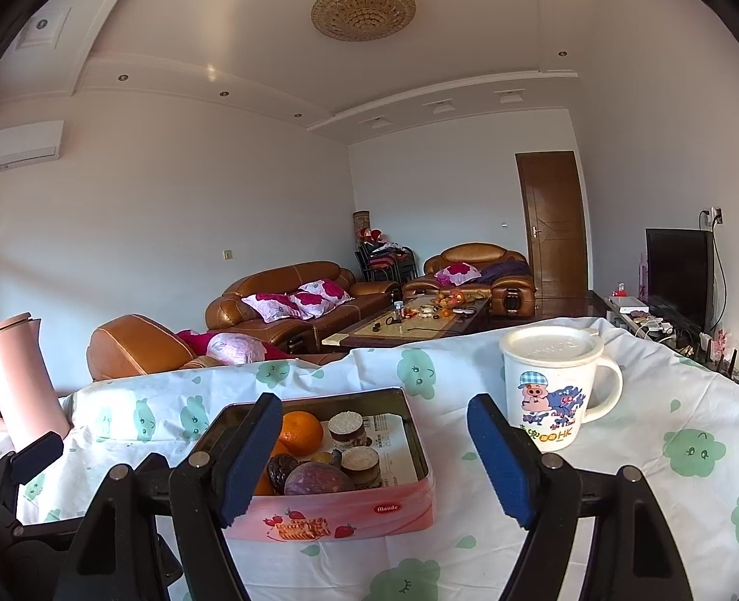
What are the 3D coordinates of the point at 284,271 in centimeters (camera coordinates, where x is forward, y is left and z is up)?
(317.5, 91.0, 31.6)

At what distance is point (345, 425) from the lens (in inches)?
10.58

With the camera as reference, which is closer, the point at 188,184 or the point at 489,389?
the point at 489,389

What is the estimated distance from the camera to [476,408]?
0.10 m

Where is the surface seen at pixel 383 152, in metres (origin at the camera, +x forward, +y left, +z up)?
(4.451, -0.218, 2.353)

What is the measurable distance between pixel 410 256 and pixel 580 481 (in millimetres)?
4462

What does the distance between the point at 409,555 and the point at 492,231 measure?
171.47 inches

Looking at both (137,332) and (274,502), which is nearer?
(274,502)

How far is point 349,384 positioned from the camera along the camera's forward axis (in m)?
0.34

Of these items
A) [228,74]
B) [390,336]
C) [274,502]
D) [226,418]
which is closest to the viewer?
[274,502]

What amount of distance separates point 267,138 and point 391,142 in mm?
2027

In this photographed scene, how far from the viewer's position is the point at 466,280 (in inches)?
134.05

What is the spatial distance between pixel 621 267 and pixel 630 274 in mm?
268

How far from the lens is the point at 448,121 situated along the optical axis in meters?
3.90

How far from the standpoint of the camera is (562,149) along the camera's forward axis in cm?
327.2

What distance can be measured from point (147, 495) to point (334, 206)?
456.4 cm

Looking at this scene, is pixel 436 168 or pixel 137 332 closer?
pixel 137 332

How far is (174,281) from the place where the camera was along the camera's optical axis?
2.25 metres

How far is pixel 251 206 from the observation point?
3.04 metres

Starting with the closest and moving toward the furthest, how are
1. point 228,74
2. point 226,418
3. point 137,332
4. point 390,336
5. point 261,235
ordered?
point 226,418, point 137,332, point 390,336, point 228,74, point 261,235

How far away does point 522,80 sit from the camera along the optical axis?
8.269 feet

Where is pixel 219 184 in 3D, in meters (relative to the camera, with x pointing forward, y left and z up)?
(2.661, 1.513, 1.194)

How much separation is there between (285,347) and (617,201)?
138.76 inches
